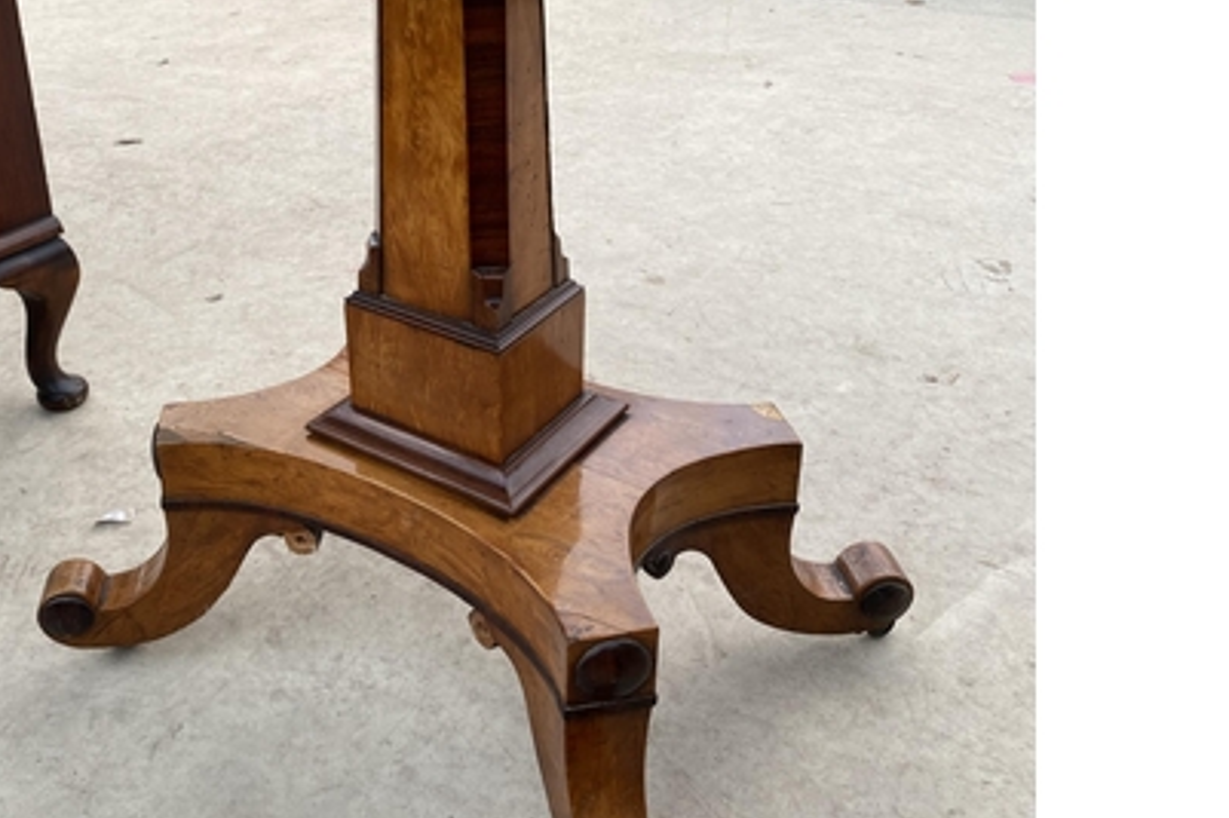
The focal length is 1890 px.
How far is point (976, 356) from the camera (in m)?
1.53
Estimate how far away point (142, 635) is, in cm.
118.2
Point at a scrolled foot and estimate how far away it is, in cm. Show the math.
Position in the image: (160, 577)
Endpoints: (44, 629), (301, 522)
Apparent size = √((301 − 44)² + (629 − 522)²) = 278 px
Actual size ≈ 17.1 cm
Depth = focal length × actual size / apparent size = 1890 × 17.1 / 278 = 116.3 cm
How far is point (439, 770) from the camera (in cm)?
109.4
